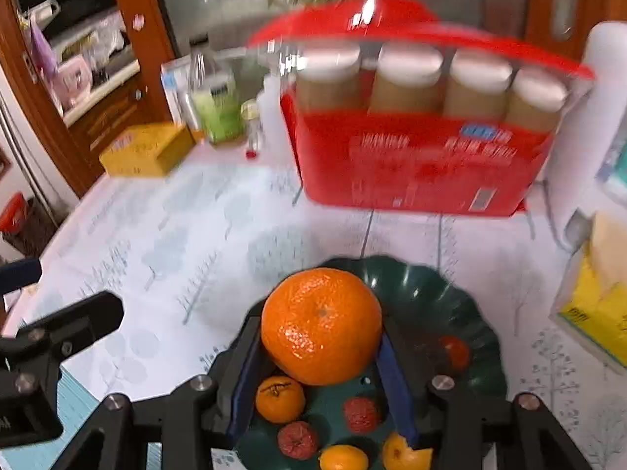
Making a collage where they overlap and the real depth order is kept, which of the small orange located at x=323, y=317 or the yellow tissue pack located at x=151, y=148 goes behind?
The yellow tissue pack

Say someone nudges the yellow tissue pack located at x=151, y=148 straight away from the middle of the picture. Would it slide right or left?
Left

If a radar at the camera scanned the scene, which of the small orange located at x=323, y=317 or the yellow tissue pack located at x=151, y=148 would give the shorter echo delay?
The small orange

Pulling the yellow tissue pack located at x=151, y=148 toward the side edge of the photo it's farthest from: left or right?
Right

